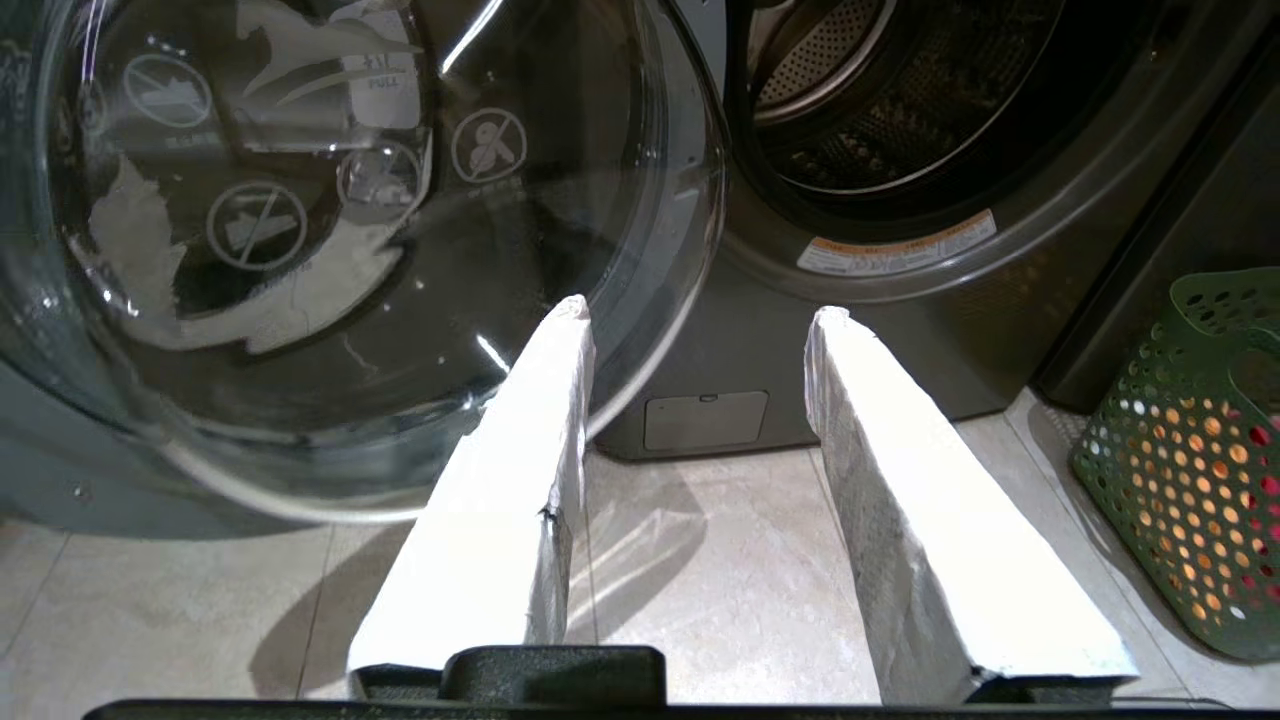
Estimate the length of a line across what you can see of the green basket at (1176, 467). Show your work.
Real span ≈ 40.5 cm
Edge pixels: (1176, 281), (1176, 612)
Apparent span = 612 - 281 = 331 px
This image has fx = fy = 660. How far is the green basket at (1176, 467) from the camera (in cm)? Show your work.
Distance = focal length × real span / apparent span = 660 × 40.5 / 331 = 80.8 cm
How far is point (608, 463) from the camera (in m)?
0.952
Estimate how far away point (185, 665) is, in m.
0.768
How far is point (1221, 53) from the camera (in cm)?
63.8
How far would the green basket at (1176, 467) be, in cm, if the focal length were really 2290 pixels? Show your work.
Distance = focal length × real span / apparent span = 2290 × 40.5 / 331 = 280.2 cm
